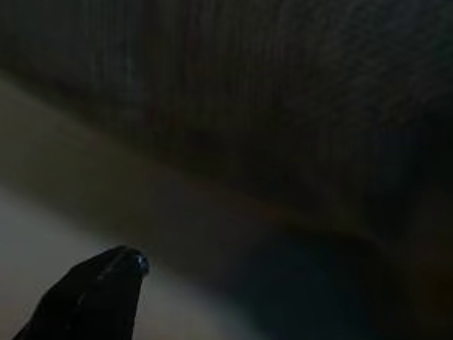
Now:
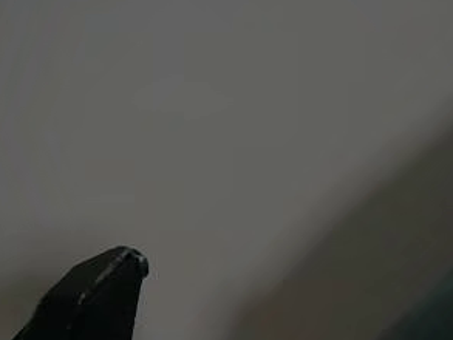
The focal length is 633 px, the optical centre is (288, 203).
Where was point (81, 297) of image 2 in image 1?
on the gripper
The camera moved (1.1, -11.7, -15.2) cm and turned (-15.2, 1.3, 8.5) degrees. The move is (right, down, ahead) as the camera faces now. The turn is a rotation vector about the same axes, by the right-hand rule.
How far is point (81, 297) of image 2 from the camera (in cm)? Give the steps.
In image 1: it moves with the camera, so can't triangulate
Depth ≈ 8.6 cm
